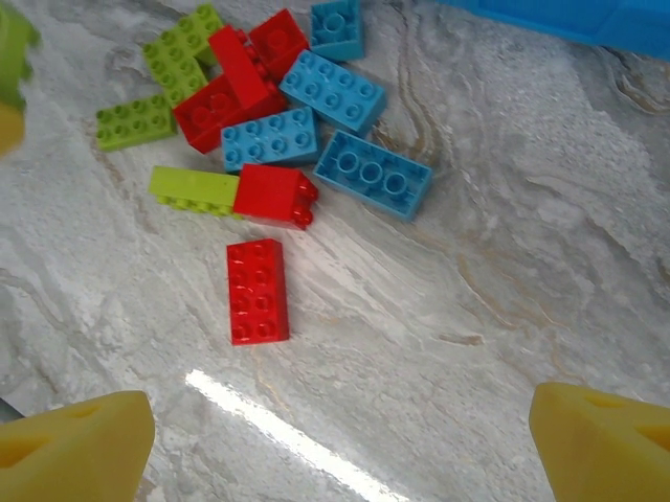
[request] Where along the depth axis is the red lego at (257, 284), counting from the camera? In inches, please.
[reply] 9.9in
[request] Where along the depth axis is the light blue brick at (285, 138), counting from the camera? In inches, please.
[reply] 10.3in
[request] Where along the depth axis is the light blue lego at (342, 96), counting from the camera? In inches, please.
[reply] 10.1in
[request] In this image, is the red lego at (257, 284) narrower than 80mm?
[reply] yes
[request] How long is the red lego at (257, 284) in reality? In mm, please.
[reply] 61mm
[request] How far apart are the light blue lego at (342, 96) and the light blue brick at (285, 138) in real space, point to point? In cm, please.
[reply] 4.5cm
